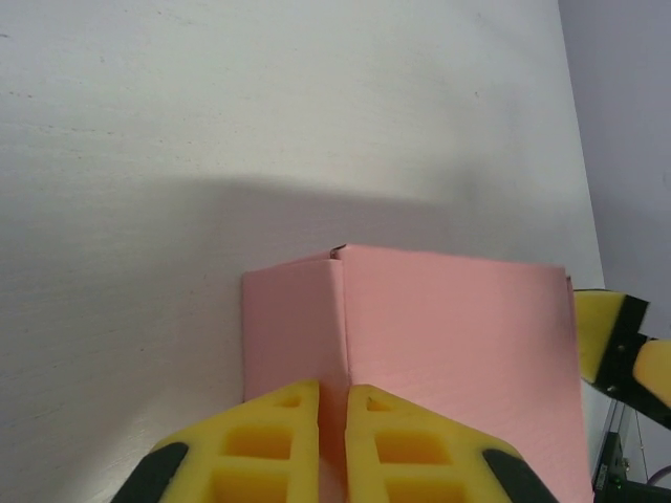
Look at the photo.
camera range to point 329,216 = 6 inches
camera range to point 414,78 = 8 inches
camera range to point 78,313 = 3 inches
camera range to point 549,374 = 6 inches
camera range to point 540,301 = 7 inches
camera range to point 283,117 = 5 inches
